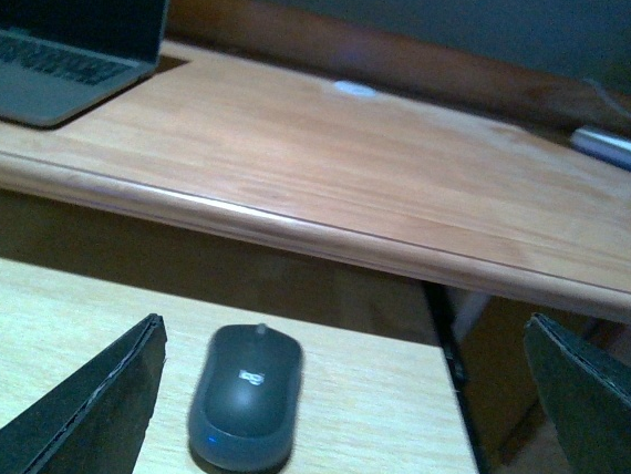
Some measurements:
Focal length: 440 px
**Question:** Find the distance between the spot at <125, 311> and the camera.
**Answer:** 28.8 centimetres

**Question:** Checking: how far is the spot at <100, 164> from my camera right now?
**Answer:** 28.2 centimetres

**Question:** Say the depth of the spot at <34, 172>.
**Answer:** 26.1 centimetres

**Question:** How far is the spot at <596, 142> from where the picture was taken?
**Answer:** 66.2 centimetres

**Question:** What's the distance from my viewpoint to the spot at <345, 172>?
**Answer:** 37.3 centimetres

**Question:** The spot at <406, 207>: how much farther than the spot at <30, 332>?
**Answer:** 8.0 centimetres

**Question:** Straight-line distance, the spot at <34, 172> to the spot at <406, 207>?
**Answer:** 25.2 centimetres

